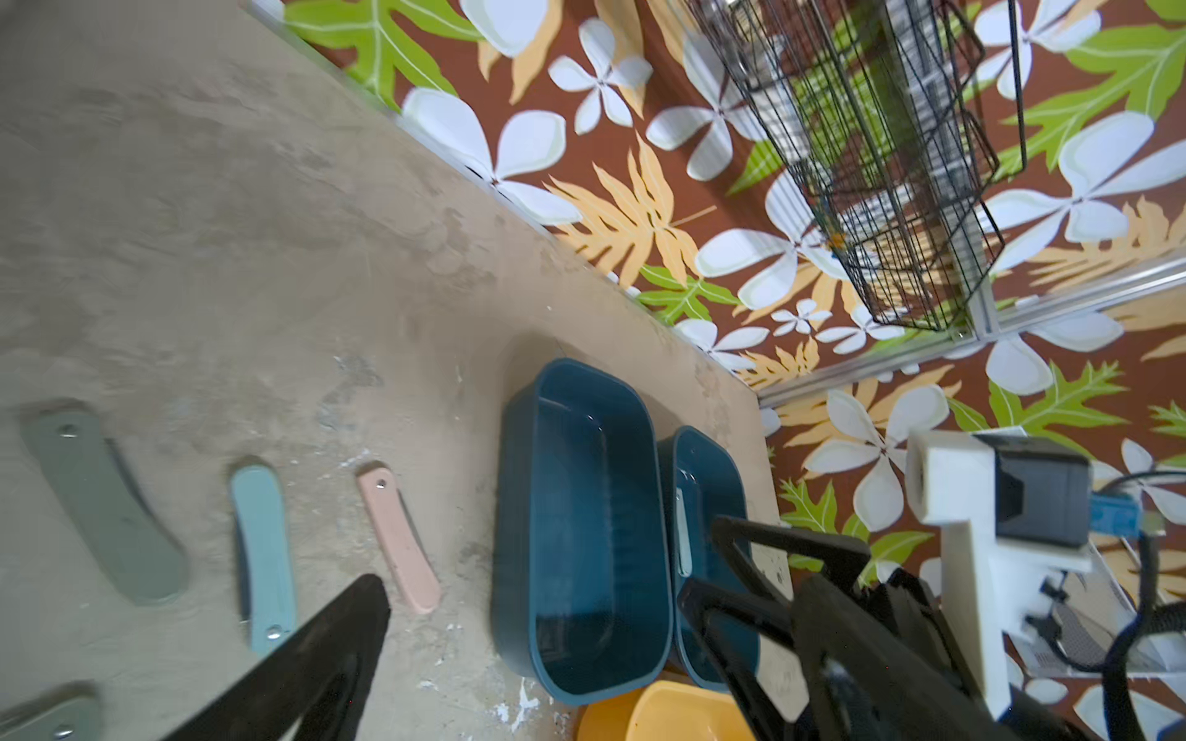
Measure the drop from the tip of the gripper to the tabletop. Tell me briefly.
To bring its tips level with the tabletop, the hand must descend 24cm.
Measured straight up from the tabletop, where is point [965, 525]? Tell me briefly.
Measured up from the tabletop, point [965, 525] is at 30cm.
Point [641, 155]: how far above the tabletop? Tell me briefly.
Measured up from the tabletop, point [641, 155] is at 14cm.
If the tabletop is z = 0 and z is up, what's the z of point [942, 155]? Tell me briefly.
Measured up from the tabletop, point [942, 155] is at 38cm.
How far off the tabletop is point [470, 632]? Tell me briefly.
Point [470, 632] is 0cm above the tabletop.
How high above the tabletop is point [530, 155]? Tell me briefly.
Point [530, 155] is 4cm above the tabletop.
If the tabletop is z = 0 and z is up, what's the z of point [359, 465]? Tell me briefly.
Measured up from the tabletop, point [359, 465] is at 0cm.
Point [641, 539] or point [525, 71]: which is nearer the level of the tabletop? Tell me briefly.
Of point [641, 539] and point [525, 71], point [641, 539] is lower.
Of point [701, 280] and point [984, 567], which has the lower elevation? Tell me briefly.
Of point [701, 280] and point [984, 567], point [701, 280] is lower.
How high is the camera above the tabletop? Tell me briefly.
The lens's height over the tabletop is 31cm.
